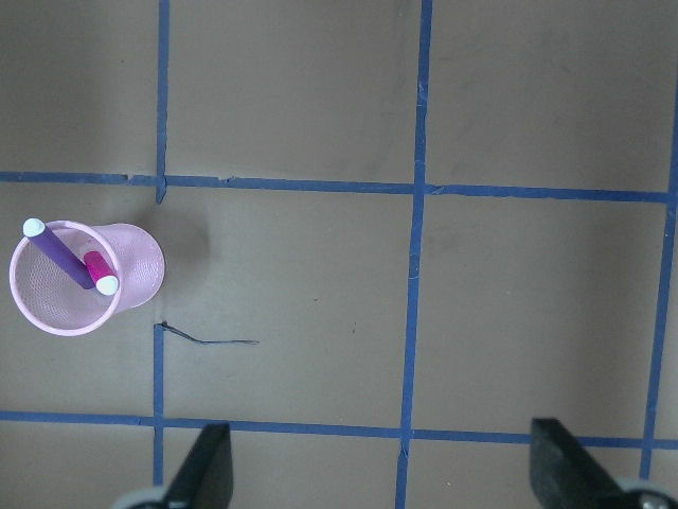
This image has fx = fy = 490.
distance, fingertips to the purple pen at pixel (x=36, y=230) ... 11.8 in
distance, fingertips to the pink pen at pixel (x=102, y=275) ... 12.2 in
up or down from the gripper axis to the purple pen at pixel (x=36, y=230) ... up
